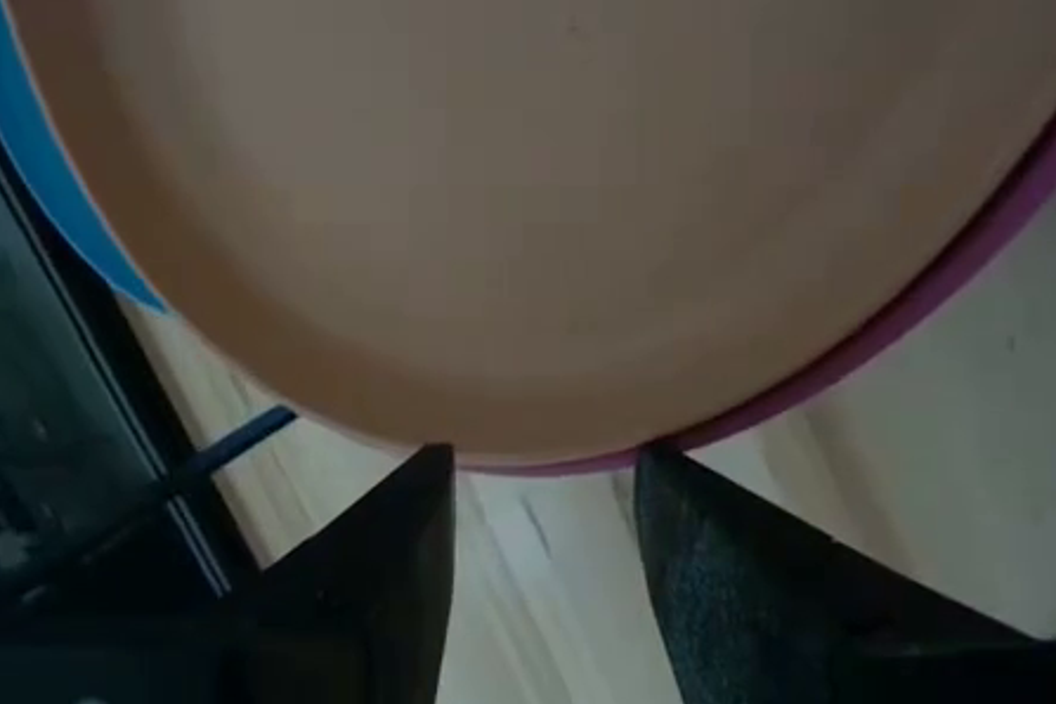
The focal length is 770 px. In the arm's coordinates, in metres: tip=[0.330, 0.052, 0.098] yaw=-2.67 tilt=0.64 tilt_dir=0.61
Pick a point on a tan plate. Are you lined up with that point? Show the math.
Tan plate: pixel (523, 168)
Going straight down, the gripper lands at: (616, 436)
Error right in the picture ≈ -0.037 m
Error up in the picture ≈ 0.033 m
Picture right, in the arm's axes = (cos(yaw), sin(yaw)) = (cos(-2.67), sin(-2.67)) = (-0.891, -0.454)
Picture up, in the arm's axes = (-sin(yaw), cos(yaw)) = (0.454, -0.891)
Move = error right · picture right + error up · picture up = -0.037 · (-0.891, -0.454) + 0.033 · (0.454, -0.891) = (0.048, -0.013) m
Goal = tip + move = (0.330, 0.052) + (0.048, -0.013) = (0.378, 0.039) m
Length of the move = √(0.048² + (-0.013)²) = 0.050 m
Lined up (within 0.02 m)? 0.050 ≥ 0.02, so no
